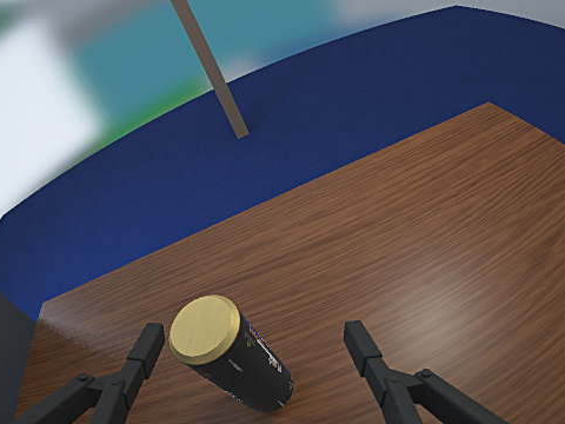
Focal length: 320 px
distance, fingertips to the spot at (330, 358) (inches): 6.1
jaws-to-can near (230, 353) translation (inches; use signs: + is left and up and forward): (+0.6, -1.0, +0.8)
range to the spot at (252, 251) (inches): 16.9
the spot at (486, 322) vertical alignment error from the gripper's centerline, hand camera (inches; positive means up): -1.9
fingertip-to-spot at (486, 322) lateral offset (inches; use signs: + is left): -8.5
